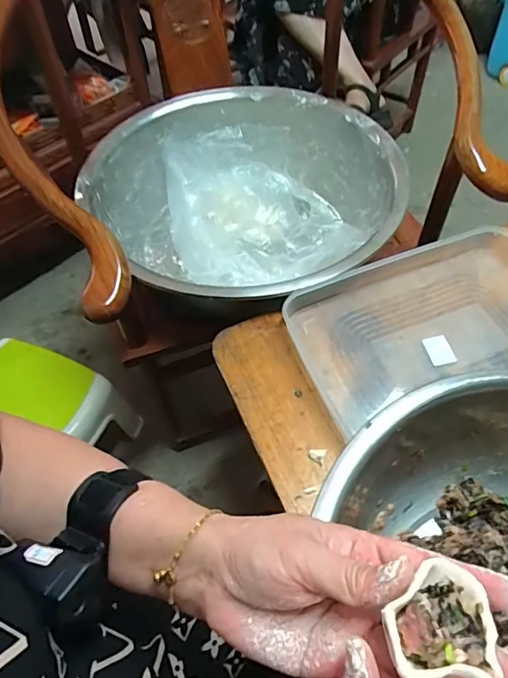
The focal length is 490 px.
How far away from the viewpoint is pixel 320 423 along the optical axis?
0.552 metres

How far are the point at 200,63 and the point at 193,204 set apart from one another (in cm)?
29.1

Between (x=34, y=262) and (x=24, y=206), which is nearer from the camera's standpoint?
(x=24, y=206)

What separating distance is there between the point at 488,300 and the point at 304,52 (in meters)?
0.793

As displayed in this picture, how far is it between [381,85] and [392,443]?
1.143 m

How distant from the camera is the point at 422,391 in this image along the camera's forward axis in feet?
1.416

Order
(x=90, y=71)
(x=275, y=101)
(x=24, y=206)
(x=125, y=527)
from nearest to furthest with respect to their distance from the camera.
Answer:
1. (x=125, y=527)
2. (x=275, y=101)
3. (x=24, y=206)
4. (x=90, y=71)

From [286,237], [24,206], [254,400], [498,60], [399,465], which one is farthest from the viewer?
[498,60]

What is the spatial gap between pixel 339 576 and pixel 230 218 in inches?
24.22

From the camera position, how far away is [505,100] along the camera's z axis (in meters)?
1.703

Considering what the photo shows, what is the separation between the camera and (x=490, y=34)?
1778 millimetres

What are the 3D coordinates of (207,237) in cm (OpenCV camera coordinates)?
(-7.1, -15.6, 75.1)

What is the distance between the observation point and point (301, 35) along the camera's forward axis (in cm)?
108.5

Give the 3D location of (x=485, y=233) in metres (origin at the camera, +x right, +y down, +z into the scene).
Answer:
(0.318, -0.145, 0.670)

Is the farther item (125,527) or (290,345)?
(290,345)

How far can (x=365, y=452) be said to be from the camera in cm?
40.4

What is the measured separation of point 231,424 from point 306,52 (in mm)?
862

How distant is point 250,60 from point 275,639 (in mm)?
1307

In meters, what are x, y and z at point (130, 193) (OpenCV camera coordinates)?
(-0.218, -0.258, 0.858)

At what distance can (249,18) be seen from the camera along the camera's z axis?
110.8cm

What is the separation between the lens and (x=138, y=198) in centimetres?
87.5

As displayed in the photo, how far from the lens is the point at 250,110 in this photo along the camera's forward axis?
0.902m

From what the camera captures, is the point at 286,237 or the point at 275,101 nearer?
the point at 286,237
